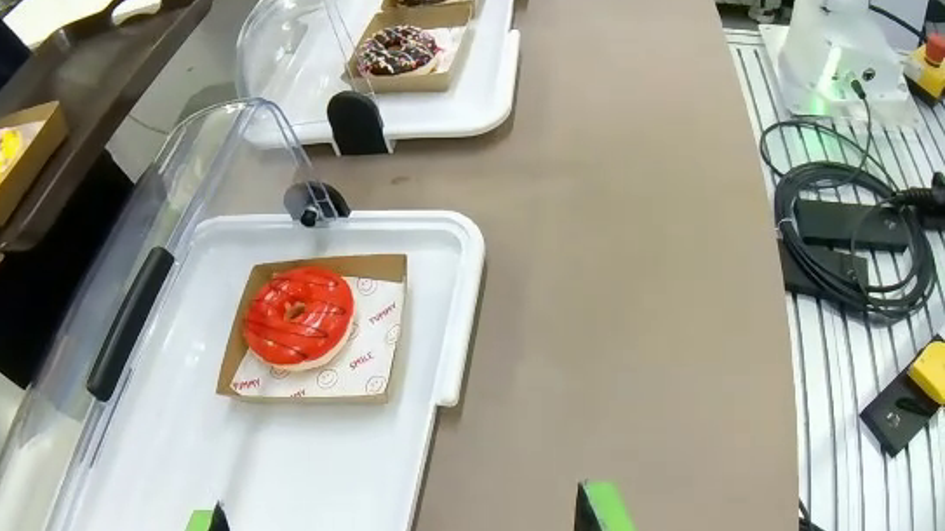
To grasp the red-iced donut at (301, 315), what opening width is needed, in meters? Number only. Answer: 0.085
I want to know how far the red-iced donut at (301, 315) is from the box at (378, 329). I need it in meters. Number only. Answer: 0.062
distance from camera to the box at (378, 329), in meters? Number only. Answer: 0.503
